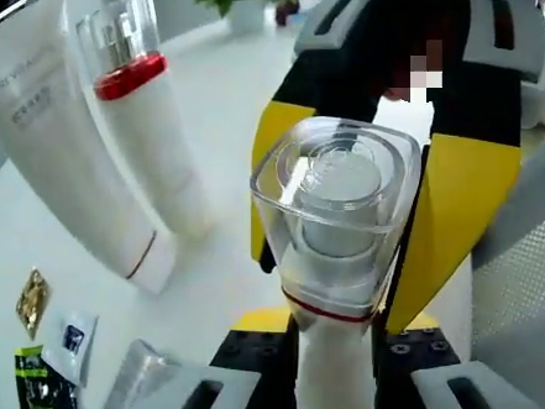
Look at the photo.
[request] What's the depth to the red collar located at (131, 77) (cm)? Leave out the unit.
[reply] 10.5
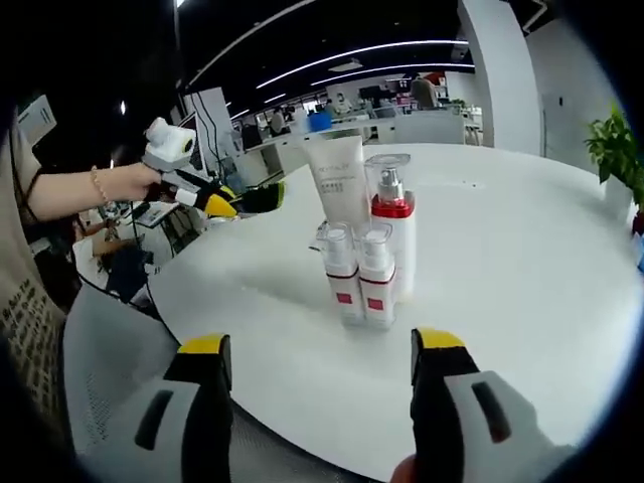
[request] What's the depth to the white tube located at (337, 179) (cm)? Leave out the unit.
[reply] 19.8
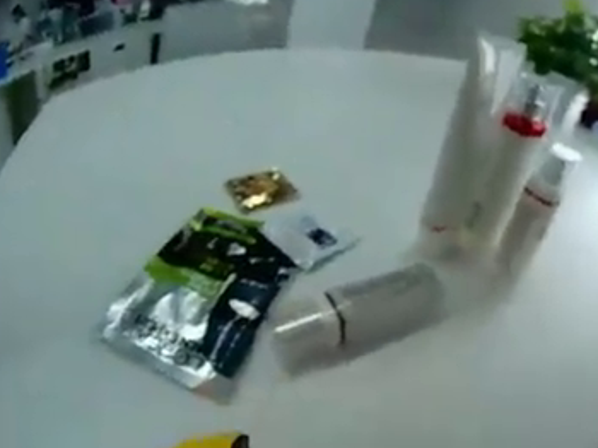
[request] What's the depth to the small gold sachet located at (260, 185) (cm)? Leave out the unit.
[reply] 37.6
